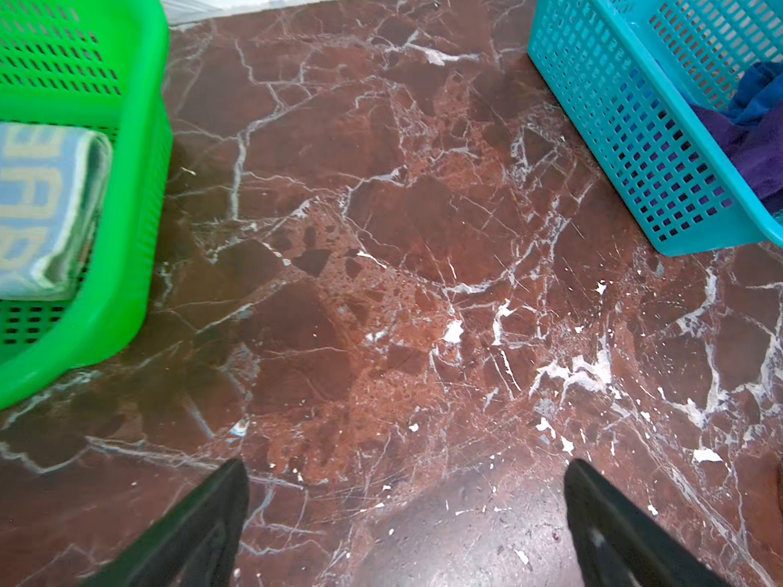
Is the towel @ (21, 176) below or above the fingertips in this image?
above
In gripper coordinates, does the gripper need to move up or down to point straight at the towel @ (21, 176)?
up
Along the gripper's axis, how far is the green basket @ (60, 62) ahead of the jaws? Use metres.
about 0.234 metres
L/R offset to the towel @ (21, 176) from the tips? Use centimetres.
left by 26.4 centimetres
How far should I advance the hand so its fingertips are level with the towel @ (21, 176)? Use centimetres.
about 18.0 centimetres
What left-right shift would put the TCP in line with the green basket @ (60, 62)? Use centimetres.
left by 25.5 centimetres
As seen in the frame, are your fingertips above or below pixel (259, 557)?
above
